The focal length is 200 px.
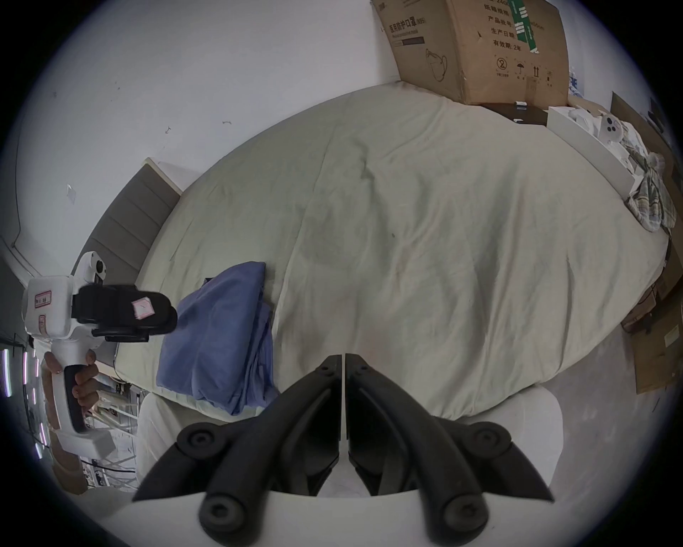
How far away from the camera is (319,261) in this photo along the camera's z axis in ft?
0.799

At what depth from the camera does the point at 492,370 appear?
12.5cm

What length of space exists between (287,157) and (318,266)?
1.266ft

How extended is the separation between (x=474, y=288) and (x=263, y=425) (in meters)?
0.191

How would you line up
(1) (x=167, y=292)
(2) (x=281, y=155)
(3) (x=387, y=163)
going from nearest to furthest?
(3) (x=387, y=163) → (1) (x=167, y=292) → (2) (x=281, y=155)

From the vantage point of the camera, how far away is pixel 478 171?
22.7 centimetres

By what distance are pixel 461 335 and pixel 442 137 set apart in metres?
0.352

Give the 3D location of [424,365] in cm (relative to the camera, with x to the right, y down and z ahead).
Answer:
(7.0, 7.7, 15.0)

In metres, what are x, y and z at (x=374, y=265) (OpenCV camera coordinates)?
(0.035, -0.009, 0.214)

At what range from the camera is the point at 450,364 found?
141 mm

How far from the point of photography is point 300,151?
450 mm

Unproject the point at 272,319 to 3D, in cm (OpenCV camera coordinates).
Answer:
(-8.1, 5.4, 22.6)

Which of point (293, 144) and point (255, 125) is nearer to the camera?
point (293, 144)

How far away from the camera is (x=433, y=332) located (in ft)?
0.526

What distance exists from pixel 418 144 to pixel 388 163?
80mm

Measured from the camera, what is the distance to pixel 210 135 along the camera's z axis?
801mm

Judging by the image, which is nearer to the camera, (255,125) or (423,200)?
(423,200)

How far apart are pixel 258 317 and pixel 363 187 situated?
0.234 meters

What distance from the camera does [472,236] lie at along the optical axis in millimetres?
187

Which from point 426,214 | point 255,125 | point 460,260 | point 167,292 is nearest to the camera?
point 460,260

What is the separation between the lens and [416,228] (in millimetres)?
217

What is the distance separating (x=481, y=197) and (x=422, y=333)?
189mm
